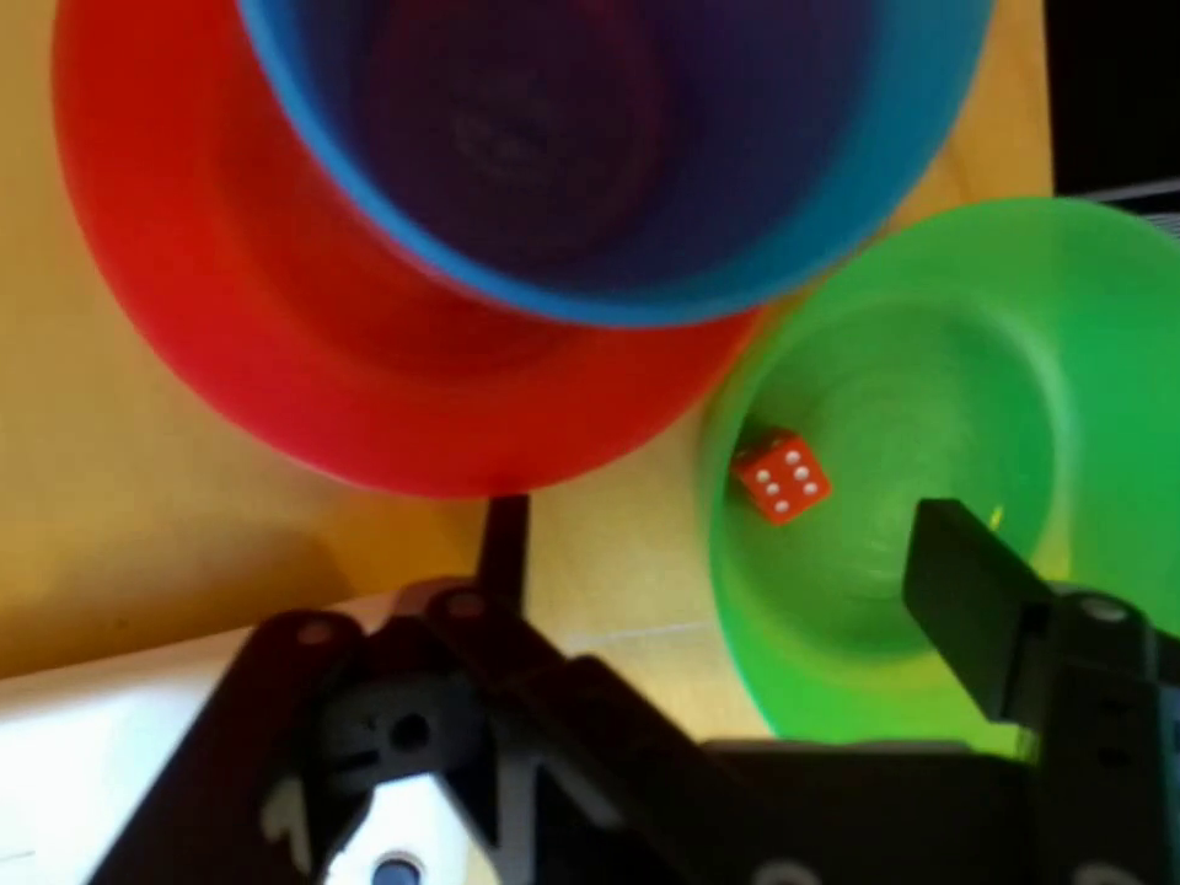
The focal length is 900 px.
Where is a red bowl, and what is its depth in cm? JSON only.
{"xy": [350, 407], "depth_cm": 17.1}
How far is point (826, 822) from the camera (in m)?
0.08
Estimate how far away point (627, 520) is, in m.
0.20
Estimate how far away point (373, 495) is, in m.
0.19
